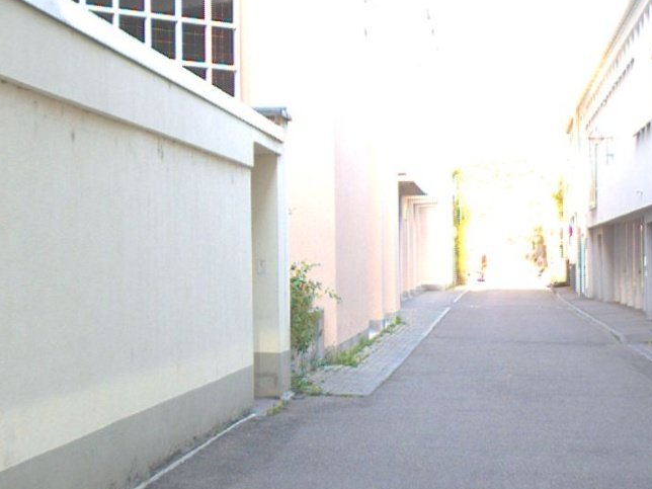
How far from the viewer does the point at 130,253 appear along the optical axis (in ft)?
36.5

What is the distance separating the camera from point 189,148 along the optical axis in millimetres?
13331

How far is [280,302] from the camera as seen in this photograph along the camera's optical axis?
61.5 ft

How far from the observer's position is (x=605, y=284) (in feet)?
187

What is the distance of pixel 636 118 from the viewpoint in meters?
41.0

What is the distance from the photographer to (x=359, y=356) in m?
24.8

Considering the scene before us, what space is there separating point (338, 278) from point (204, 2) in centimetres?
466

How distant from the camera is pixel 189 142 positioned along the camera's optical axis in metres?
13.3

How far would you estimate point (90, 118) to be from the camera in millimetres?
10142

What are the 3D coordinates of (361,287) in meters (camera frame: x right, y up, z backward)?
(0.63, -0.71, -28.65)

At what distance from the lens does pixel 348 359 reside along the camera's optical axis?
79.8ft

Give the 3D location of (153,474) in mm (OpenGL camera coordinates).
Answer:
(-1213, -1539, -11548)

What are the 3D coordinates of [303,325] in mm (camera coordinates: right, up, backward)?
(-271, -925, -19624)
